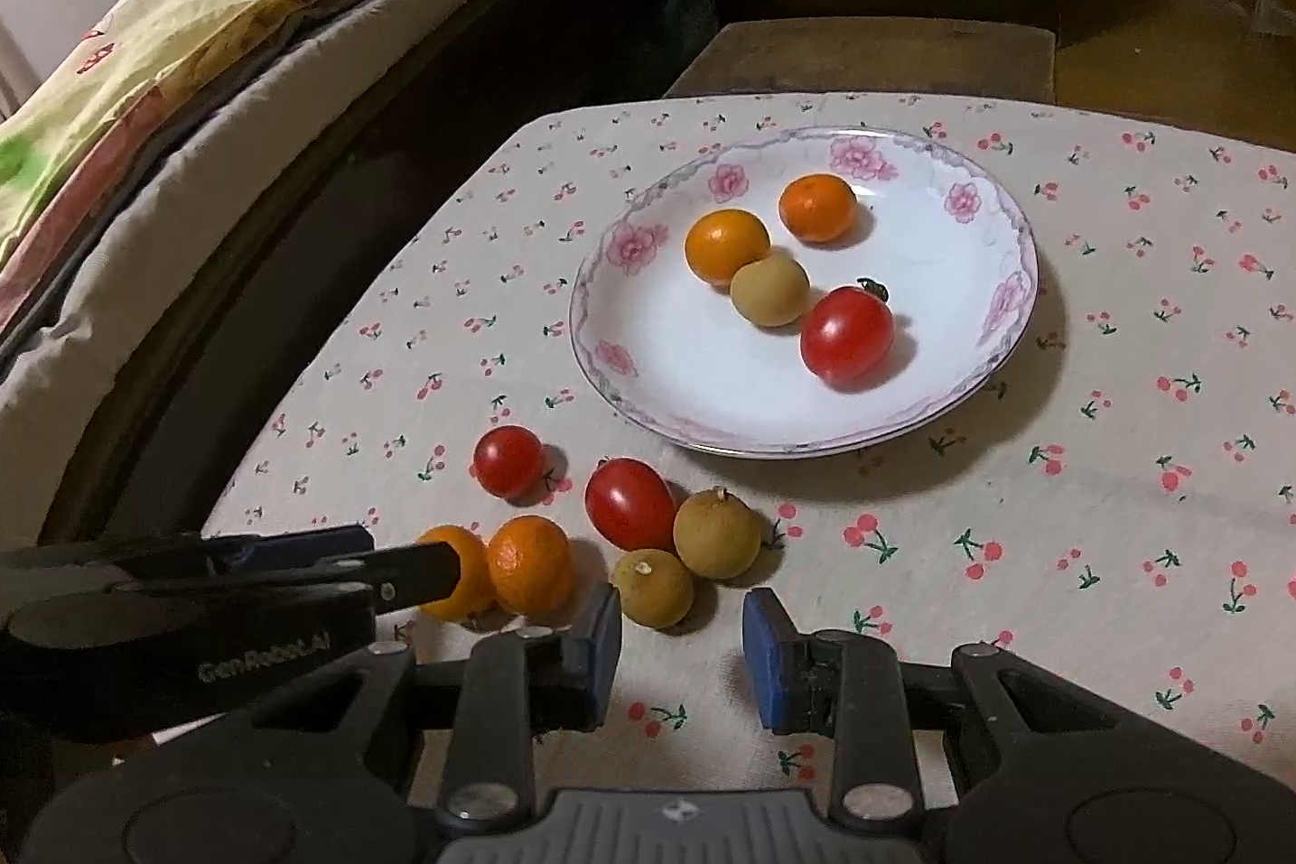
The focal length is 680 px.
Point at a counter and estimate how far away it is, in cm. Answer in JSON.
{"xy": [1124, 541], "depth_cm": 18.5}
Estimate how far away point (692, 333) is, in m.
0.283
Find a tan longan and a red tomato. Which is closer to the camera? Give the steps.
Tan longan: pixel (768, 289), depth ≈ 25.5 cm
Red tomato: pixel (846, 335), depth ≈ 22.8 cm
Compare the depths: 22.8 < 25.5
Answer: red tomato
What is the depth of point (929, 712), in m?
0.087
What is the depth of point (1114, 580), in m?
0.180
